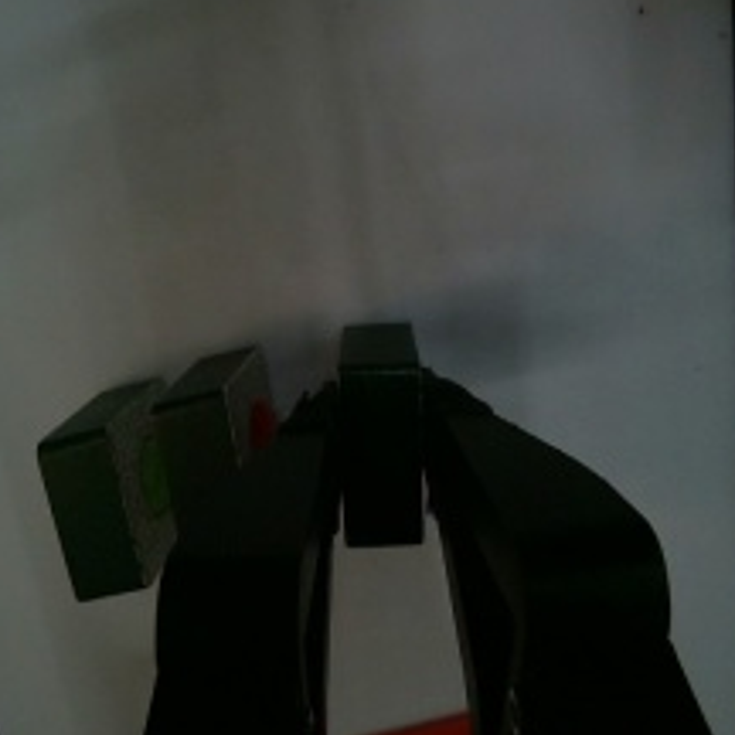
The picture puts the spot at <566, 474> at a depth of 9.0cm.
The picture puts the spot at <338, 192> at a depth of 15.2cm.
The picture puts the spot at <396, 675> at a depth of 18.8cm.
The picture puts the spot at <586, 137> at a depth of 14.5cm.
